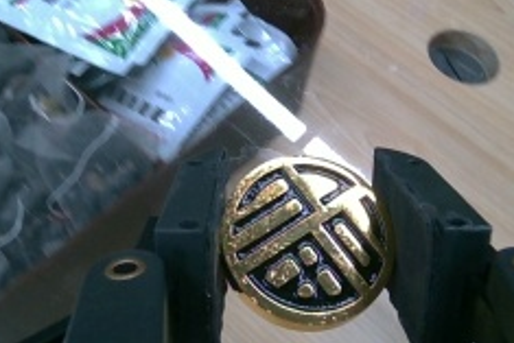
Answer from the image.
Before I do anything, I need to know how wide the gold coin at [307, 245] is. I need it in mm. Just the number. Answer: 31
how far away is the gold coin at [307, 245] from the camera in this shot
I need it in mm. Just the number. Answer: 90
